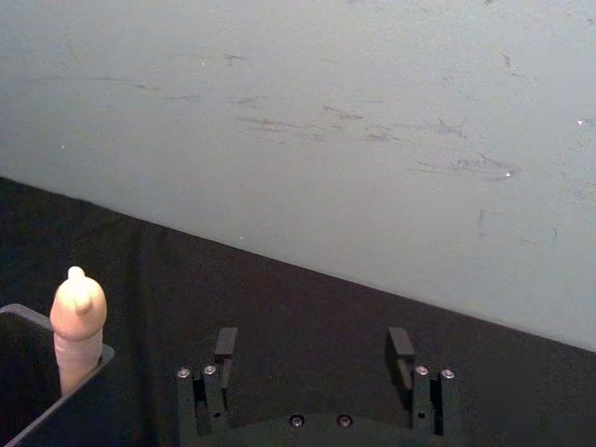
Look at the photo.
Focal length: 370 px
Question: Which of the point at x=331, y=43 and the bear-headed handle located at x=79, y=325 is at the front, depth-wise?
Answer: The bear-headed handle located at x=79, y=325.

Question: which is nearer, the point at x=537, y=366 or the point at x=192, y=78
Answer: The point at x=537, y=366.

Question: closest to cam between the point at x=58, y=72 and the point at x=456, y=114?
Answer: The point at x=456, y=114.

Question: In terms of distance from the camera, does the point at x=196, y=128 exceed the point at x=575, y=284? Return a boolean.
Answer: True

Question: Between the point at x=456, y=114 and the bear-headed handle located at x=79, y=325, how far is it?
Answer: Approximately 316mm.

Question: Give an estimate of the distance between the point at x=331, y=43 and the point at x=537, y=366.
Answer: Approximately 345mm.

